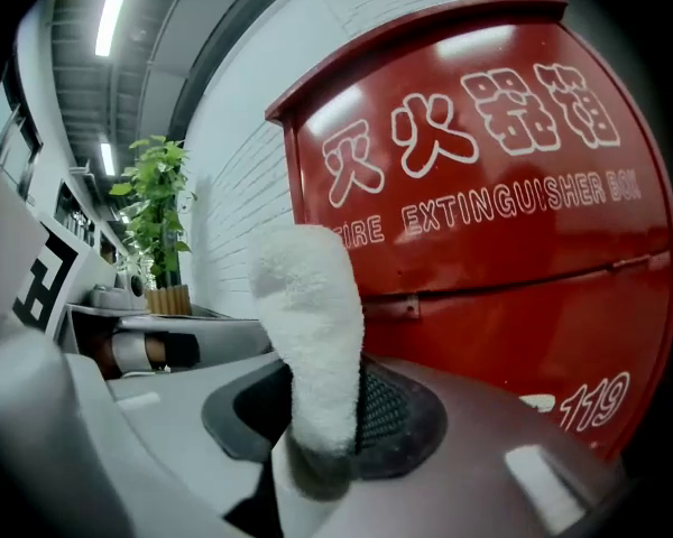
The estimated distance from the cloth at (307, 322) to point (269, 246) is 3.9 cm.
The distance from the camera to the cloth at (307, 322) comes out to 7.1 cm.
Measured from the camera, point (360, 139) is 11.1 cm away.
